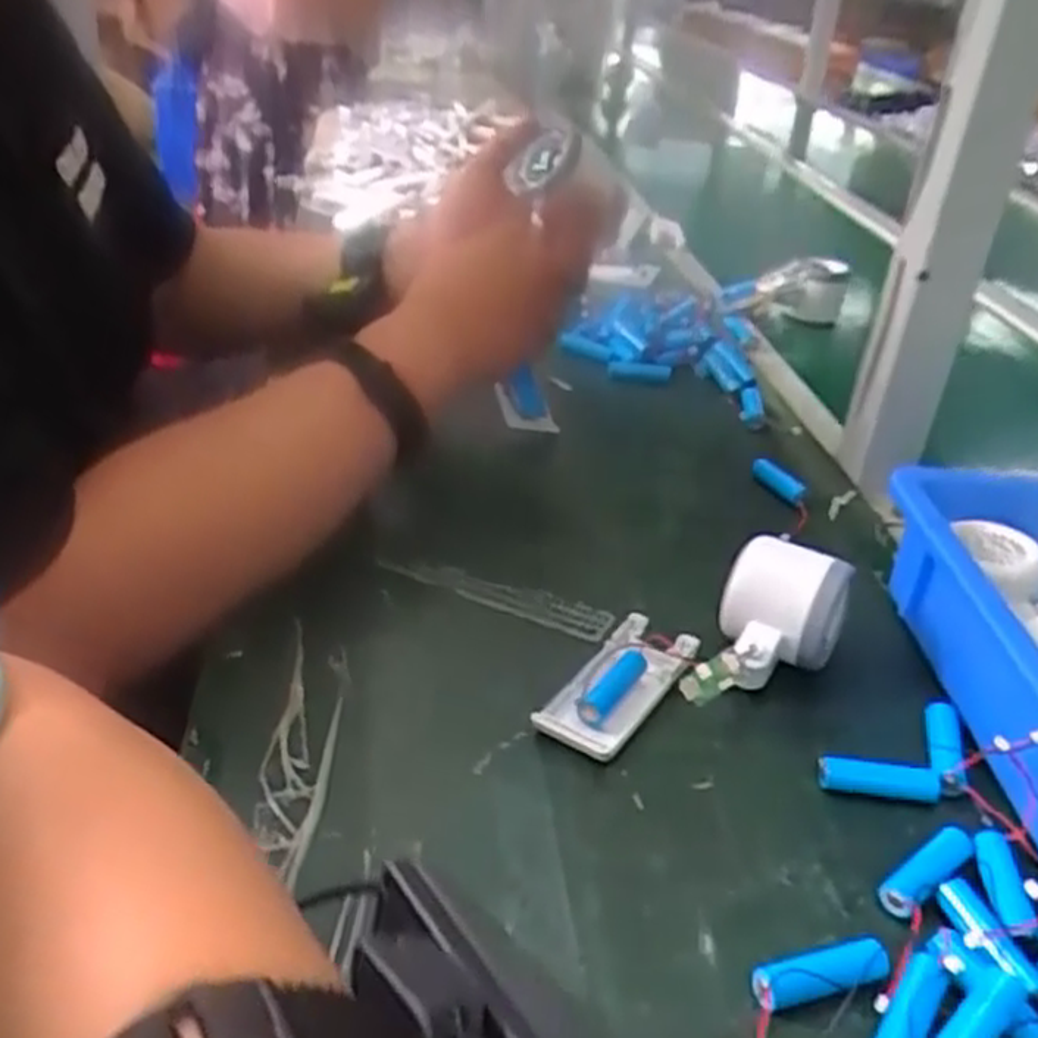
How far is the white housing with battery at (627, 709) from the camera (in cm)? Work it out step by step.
Opposite edges: (687, 634), (586, 756)
Actual span ≈ 7.7 cm
Span in the image = sqrt((687 - 586)^2 + (756 - 634)^2) = 158 px
Focal length ≈ 1050 px
Distance from the camera = focal length * actual span / span in the image = 1050 * 7.7 / 158 = 51.2 cm
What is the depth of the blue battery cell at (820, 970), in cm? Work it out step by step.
Opposite edges: (751, 992), (888, 956)
Actual span ≈ 5.1 cm
Span in the image = sqrt((888 - 751)^2 + (992 - 956)^2) = 142 px
Distance from the camera = focal length * actual span / span in the image = 1050 * 5.1 / 142 = 37.7 cm
